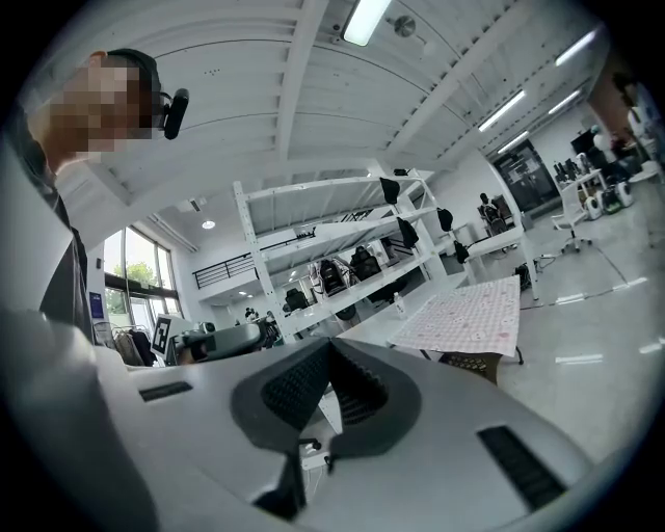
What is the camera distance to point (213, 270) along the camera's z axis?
5737 mm

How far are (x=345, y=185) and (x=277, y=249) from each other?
2.698 feet

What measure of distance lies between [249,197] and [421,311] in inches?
56.68

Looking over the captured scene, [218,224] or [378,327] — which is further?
[218,224]

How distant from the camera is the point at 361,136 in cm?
194.4

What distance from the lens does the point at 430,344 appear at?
663 mm

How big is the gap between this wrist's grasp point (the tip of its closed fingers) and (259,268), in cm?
78.3

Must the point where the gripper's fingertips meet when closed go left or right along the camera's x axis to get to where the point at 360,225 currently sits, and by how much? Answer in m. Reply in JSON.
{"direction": "right", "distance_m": 0.193}

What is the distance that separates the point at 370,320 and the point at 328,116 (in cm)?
233.0

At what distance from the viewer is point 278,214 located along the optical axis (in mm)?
1264

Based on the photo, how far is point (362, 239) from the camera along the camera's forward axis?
63.36 inches

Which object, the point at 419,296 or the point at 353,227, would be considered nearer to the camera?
the point at 353,227

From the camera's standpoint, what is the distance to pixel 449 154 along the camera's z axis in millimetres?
2939

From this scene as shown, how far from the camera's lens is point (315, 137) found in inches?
66.56

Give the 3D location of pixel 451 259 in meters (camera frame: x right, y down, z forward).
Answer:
(4.016, -0.102, 4.636)

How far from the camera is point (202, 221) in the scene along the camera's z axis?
479.7 centimetres

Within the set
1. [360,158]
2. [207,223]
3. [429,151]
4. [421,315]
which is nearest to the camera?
[421,315]

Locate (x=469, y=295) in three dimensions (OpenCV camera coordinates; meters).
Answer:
(0.948, 0.235, 0.889)

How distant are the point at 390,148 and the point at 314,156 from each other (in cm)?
152.1

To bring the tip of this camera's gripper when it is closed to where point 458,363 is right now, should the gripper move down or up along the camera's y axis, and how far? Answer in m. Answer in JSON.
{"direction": "down", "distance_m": 0.589}

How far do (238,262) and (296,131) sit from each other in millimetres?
6003

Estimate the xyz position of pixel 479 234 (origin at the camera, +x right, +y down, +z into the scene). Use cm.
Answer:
(429.2, -82.5, 360.9)

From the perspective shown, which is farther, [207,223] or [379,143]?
[207,223]

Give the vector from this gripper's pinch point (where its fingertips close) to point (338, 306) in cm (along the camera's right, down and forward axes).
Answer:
(3.1, 19.9, 77.6)

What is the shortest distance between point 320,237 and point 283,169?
130.8cm

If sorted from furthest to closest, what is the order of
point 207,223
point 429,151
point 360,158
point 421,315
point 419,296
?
point 207,223, point 429,151, point 360,158, point 419,296, point 421,315

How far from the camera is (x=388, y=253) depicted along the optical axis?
4105mm
